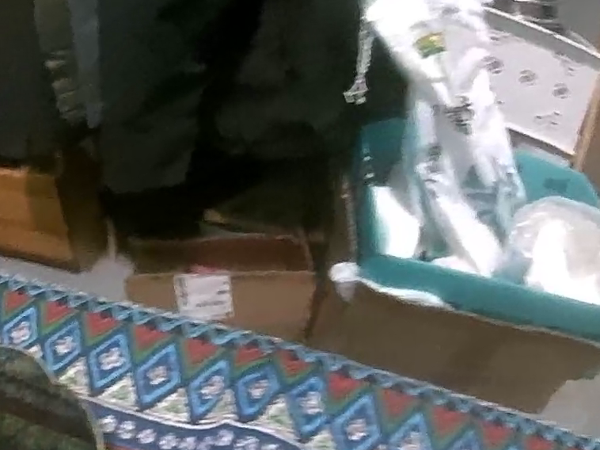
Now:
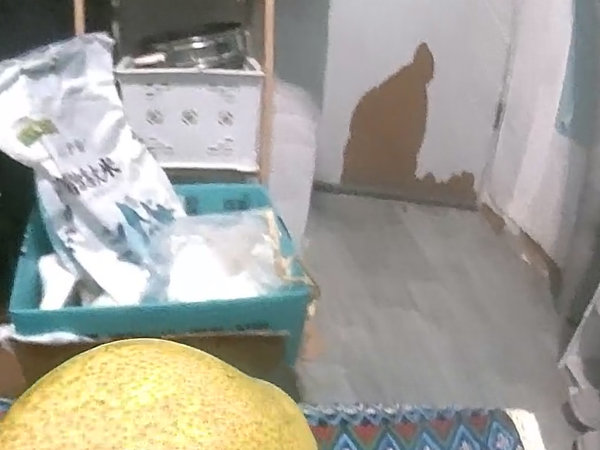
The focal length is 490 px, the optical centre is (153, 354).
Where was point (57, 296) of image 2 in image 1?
[405, 243]
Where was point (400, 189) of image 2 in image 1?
out of view
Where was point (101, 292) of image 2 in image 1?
[452, 252]
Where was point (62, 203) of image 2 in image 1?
[435, 136]
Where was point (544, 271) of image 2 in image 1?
out of view
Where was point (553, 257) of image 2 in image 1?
out of view
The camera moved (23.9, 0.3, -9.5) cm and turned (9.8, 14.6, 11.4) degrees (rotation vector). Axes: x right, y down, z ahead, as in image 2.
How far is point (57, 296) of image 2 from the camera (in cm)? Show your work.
Same point in image 1: (405, 243)
Lens distortion: too large to triangulate
Depth ≈ 61.1 cm
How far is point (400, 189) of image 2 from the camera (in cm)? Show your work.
Same point in image 1: out of view, so can't triangulate
Depth ≈ 153.6 cm
